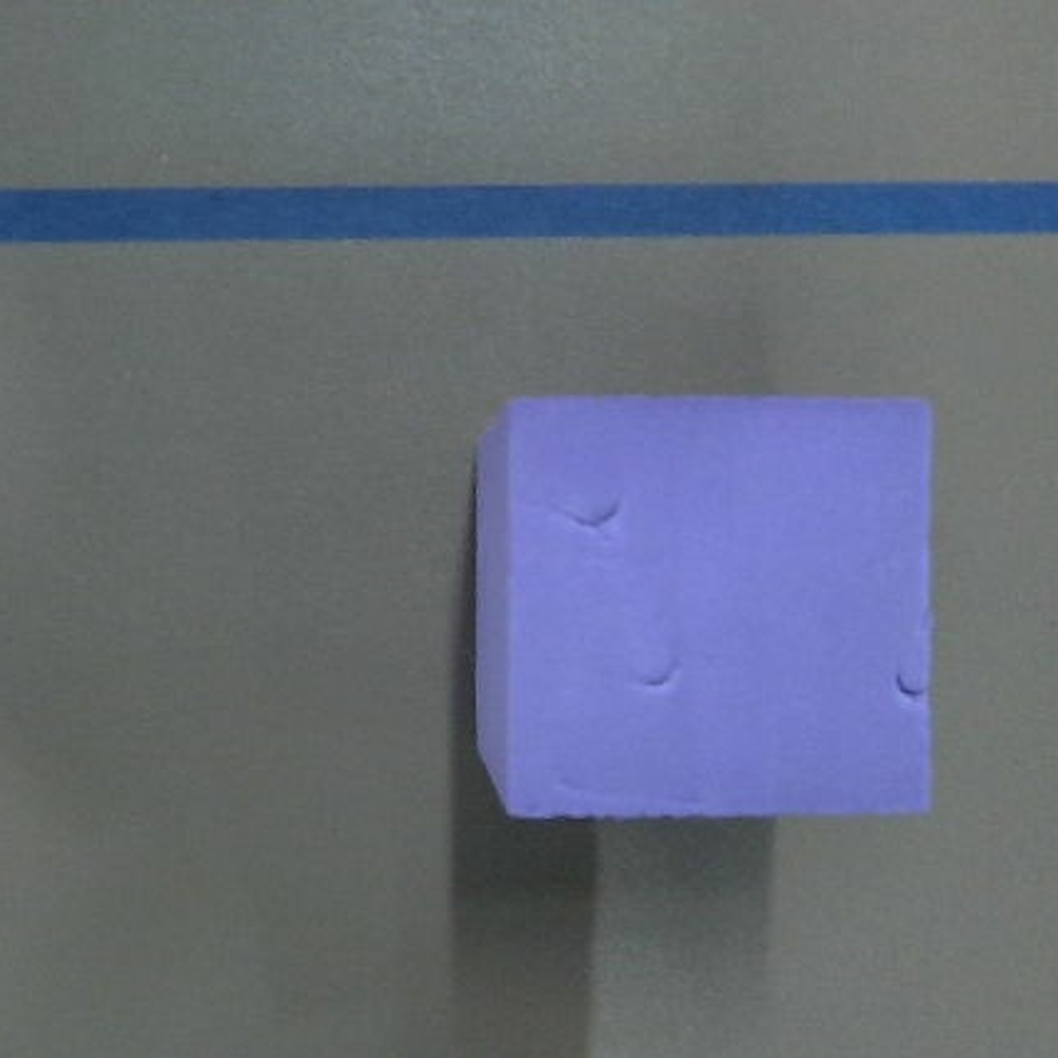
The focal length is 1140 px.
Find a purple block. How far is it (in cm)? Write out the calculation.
Pixel: (706, 622)
Opposite edges: (704, 398), (704, 815)
Size in the image = 815 - 398 = 417 px
Physical size: about 6.0 cm
Depth = focal length * physical size / size in the image = 1140 * 6.0 / 417 = 16.4 cm
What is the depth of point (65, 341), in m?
0.22
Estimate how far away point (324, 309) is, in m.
0.22
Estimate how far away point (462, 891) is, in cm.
22.5
